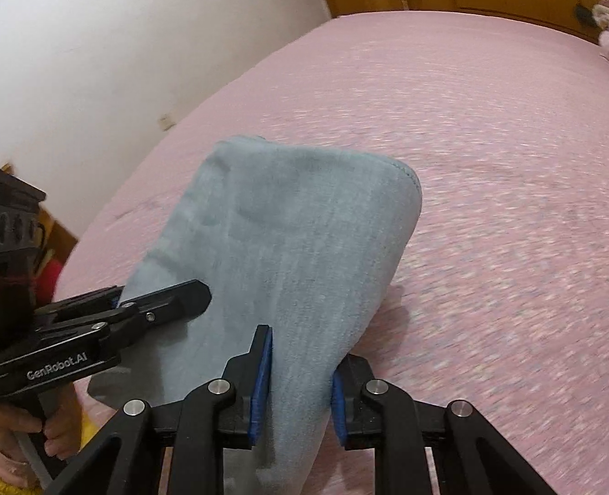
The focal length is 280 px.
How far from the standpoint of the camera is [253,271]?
13.3cm

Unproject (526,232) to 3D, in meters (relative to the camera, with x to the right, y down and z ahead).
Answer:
(0.169, -0.014, 0.162)

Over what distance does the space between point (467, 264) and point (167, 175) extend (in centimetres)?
38.9

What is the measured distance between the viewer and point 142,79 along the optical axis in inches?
41.71

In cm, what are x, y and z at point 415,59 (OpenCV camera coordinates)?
(18.1, -30.8, 35.3)

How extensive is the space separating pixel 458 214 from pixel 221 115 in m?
0.394

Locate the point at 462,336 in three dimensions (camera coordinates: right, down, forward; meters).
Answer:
(0.096, 0.052, 0.143)

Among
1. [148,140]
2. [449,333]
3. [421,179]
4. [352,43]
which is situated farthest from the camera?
[148,140]

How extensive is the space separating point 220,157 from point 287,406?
0.145 meters

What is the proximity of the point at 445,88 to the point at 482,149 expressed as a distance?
0.132 metres

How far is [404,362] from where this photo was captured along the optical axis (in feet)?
0.483

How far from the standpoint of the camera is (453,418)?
5.7 cm

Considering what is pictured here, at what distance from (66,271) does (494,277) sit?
0.559m

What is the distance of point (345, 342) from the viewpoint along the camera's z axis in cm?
9.9

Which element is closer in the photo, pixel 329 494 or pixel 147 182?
pixel 329 494

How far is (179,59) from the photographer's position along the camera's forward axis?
3.936ft

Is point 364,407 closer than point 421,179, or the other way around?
point 364,407

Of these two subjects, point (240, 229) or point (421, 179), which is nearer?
point (240, 229)

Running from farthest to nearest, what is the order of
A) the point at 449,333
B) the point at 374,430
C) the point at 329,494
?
the point at 449,333
the point at 329,494
the point at 374,430

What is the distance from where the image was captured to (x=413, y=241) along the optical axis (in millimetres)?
192

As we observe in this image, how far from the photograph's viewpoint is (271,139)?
321 mm

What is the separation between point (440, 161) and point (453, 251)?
96 mm

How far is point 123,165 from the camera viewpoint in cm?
112.5
